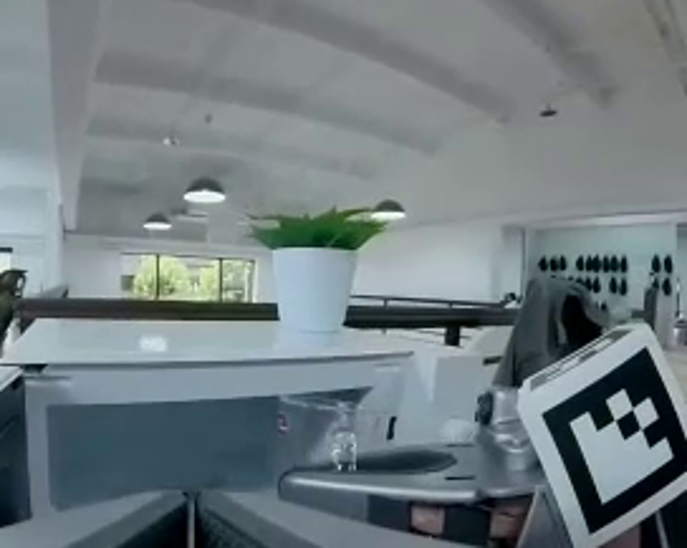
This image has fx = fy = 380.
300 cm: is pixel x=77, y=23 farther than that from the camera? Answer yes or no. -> no
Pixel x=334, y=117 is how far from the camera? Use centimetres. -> 593.9 cm
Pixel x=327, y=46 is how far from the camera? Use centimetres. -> 434.6 cm
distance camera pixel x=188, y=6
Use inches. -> 128.3 in
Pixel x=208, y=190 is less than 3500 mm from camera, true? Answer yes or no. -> no
